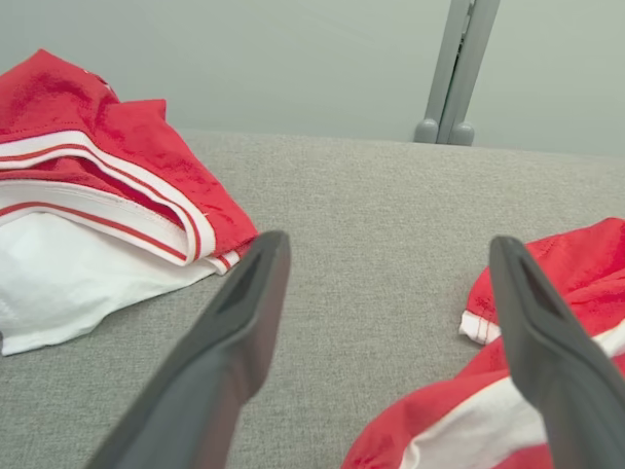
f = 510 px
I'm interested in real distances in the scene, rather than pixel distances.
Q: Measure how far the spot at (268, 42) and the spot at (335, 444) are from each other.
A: 65 centimeters
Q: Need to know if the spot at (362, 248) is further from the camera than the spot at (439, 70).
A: nope
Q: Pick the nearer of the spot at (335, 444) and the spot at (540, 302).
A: the spot at (540, 302)
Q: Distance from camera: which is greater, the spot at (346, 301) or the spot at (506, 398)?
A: the spot at (346, 301)
